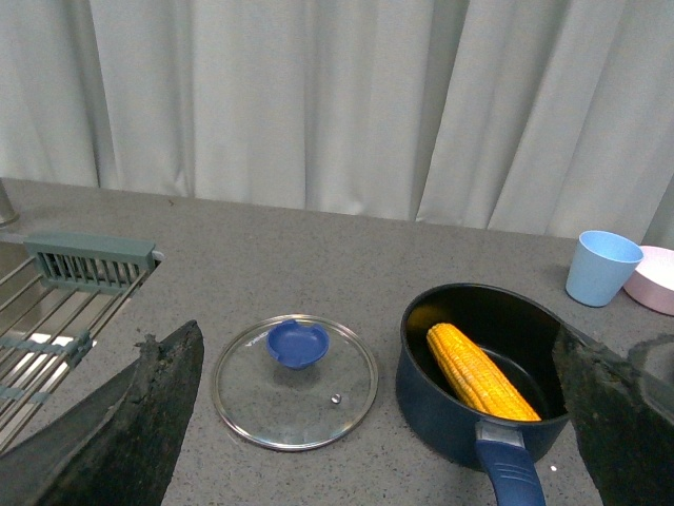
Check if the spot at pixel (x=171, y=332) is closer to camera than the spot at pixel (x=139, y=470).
nope

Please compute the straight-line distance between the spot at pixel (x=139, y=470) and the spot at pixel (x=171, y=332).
17.2 inches or so.

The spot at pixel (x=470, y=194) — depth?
That's 27.8 inches.

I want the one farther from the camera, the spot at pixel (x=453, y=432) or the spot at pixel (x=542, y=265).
It's the spot at pixel (x=542, y=265).

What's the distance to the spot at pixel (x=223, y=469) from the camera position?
It's 13.7 inches away.

